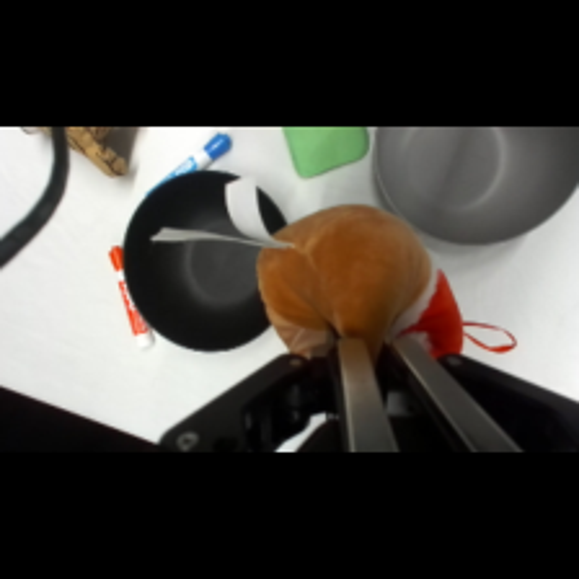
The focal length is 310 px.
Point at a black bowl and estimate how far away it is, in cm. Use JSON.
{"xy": [202, 295], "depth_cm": 36.8}
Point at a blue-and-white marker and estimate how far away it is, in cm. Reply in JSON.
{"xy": [221, 143], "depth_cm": 33.5}
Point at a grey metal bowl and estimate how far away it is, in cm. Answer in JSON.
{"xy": [453, 184], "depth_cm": 32.0}
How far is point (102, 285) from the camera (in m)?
0.39
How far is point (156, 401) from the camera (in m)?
0.40
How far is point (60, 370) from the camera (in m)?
0.41
